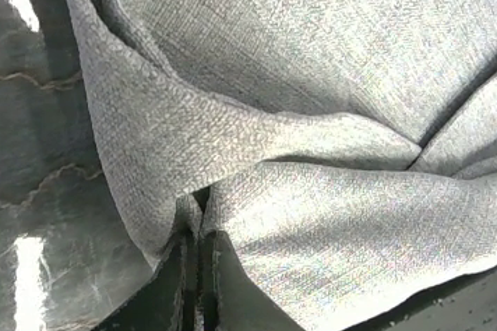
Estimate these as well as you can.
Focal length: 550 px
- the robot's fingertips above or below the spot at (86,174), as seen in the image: below
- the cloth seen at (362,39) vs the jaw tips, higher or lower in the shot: higher
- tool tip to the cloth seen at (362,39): 3 inches
